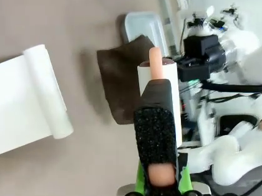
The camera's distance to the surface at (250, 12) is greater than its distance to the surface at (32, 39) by 2811 millimetres.
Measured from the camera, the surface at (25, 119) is 250 millimetres away.
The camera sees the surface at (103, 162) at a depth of 461 millimetres.
